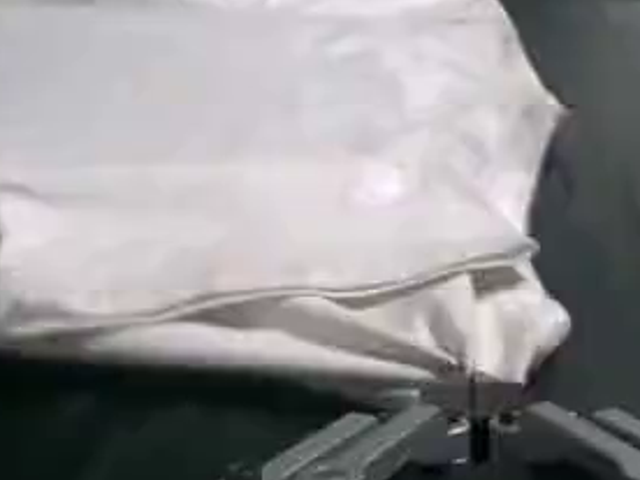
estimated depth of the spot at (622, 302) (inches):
10.5
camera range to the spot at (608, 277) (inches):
11.0
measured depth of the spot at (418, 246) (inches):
10.1
